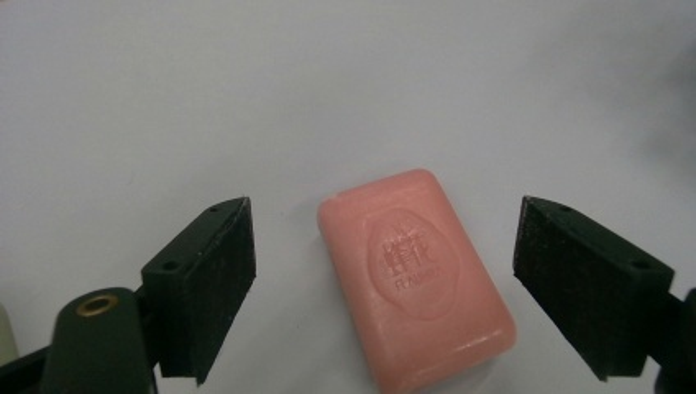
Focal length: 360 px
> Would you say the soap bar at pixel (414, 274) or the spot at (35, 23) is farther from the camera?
The spot at (35, 23)
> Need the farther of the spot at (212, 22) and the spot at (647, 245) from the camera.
The spot at (212, 22)
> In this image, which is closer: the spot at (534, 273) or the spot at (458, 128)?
The spot at (534, 273)
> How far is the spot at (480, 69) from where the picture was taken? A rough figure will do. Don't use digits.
Two hundred twelve millimetres
